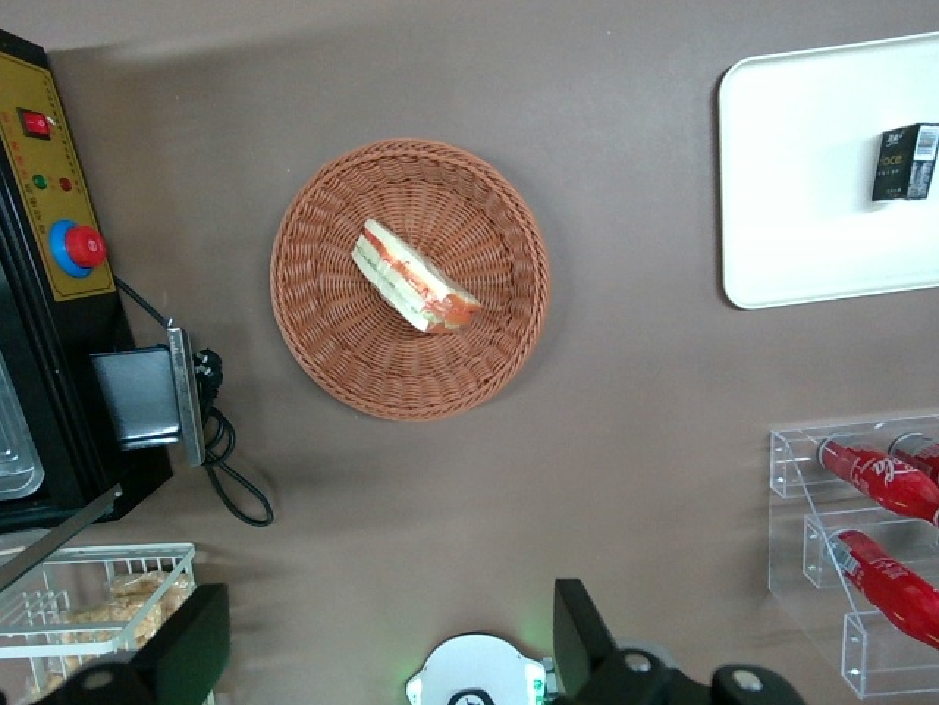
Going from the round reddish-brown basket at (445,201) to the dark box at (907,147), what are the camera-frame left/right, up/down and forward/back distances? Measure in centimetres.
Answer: right by 47.6, up by 4.7, back by 3.5
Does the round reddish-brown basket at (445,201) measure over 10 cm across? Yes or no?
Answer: yes
